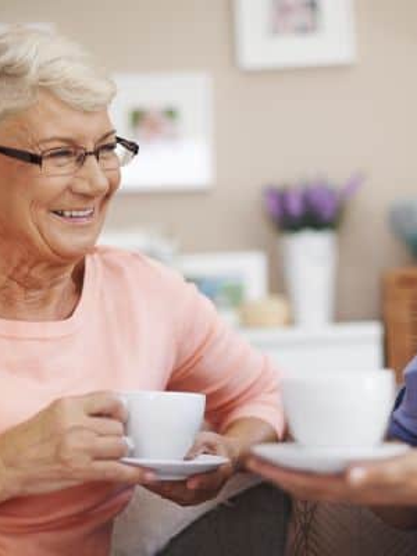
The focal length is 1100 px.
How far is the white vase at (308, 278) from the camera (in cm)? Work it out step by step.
Edges: (308, 229), (308, 327)
True span ≈ 34.1 cm
Span in pixels = 327 − 229 = 98 px
Distance = focal length × true span ÷ span in pixels = 1100 × 34.1 ÷ 98 = 382.8 cm
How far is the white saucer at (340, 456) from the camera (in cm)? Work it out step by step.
Edges: (251, 450), (409, 450)
True span ≈ 14.9 cm
Span in pixels = 409 − 251 = 158 px
Distance = focal length × true span ÷ span in pixels = 1100 × 14.9 ÷ 158 = 103.7 cm
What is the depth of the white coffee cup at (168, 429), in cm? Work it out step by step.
Edges: (126, 422), (203, 422)
True span ≈ 9.3 cm
Span in pixels = 203 − 126 = 77 px
Distance = focal length × true span ÷ span in pixels = 1100 × 9.3 ÷ 77 = 132.9 cm
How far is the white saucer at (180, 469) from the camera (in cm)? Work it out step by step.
Edges: (122, 463), (225, 458)
True span ≈ 12.1 cm
Span in pixels = √((225 − 122)² + (463 − 458)²) = 103 px
Distance = focal length × true span ÷ span in pixels = 1100 × 12.1 ÷ 103 = 129.2 cm
